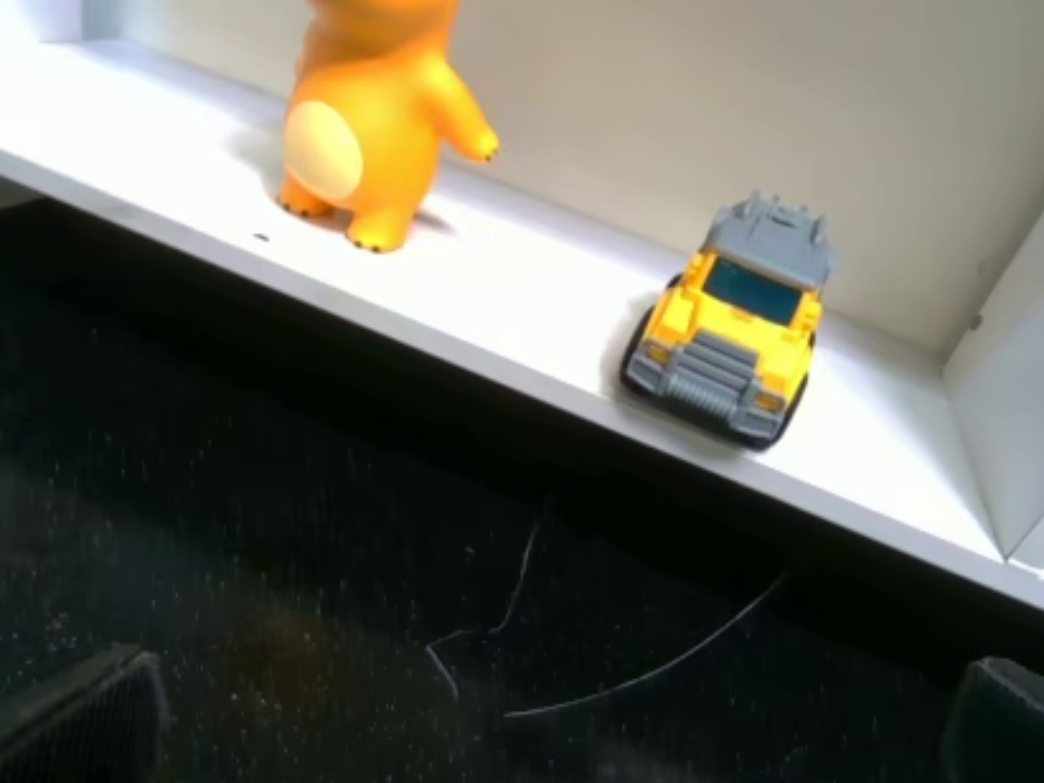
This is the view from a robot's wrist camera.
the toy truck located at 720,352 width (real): 2.1 inches
